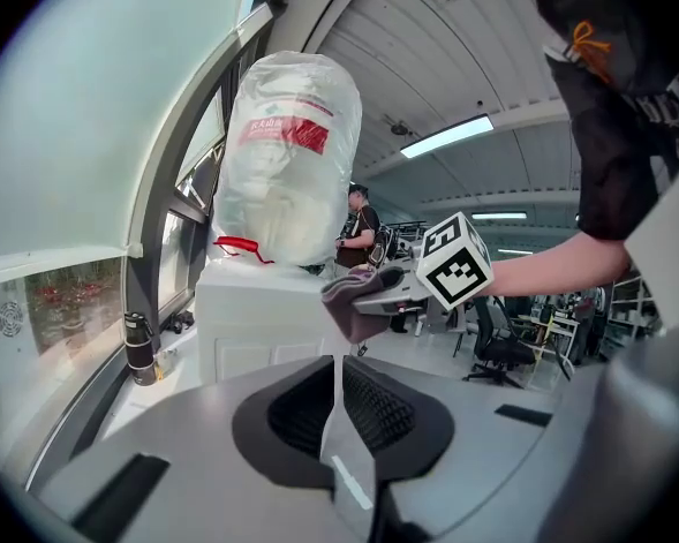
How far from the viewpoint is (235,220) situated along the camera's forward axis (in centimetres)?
26.1

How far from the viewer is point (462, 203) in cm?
320.1

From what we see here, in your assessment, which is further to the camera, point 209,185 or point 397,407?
point 209,185

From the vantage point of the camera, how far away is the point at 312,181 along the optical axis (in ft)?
0.895

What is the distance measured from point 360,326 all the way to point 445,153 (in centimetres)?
306.0

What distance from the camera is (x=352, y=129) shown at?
0.311m

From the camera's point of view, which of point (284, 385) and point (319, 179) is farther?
point (319, 179)

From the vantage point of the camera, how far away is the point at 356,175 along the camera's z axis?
3.347 metres

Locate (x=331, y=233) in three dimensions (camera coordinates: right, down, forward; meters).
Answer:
(-0.016, -0.075, 0.339)

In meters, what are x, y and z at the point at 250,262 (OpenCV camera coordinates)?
(-0.155, -0.016, 0.284)

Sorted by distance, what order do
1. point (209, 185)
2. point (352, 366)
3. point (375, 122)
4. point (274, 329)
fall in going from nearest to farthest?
point (352, 366) < point (274, 329) < point (209, 185) < point (375, 122)

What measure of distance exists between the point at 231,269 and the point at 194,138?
1.411 m

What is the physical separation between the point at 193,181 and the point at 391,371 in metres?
1.802

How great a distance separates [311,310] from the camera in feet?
0.894

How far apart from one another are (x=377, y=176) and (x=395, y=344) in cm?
314.1

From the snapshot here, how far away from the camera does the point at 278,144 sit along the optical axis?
23.5 centimetres

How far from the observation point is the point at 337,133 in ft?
0.921

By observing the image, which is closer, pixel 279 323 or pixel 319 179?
pixel 279 323

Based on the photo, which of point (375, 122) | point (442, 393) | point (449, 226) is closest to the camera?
point (442, 393)

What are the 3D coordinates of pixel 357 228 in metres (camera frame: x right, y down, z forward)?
(0.165, -0.380, 1.521)

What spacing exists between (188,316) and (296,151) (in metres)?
1.144

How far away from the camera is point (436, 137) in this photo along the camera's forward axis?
5.063ft

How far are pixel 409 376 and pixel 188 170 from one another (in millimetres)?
1779
